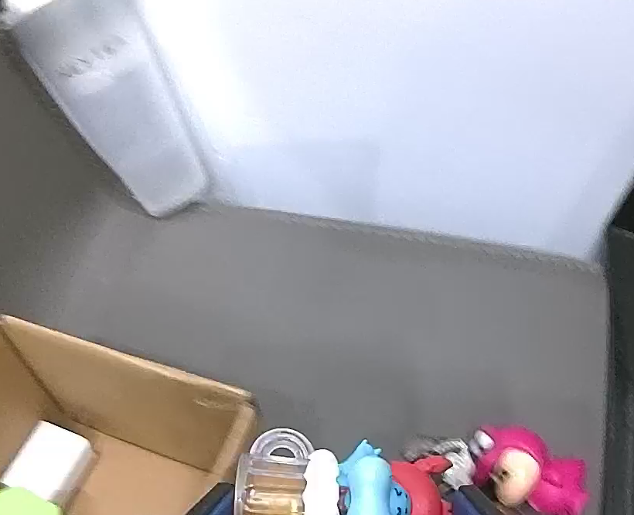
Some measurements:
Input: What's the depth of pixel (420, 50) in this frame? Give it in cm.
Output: 33.2cm
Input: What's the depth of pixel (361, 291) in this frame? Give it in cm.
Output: 37.1cm
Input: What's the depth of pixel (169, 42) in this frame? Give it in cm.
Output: 37.6cm
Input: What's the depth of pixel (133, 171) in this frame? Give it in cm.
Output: 40.3cm
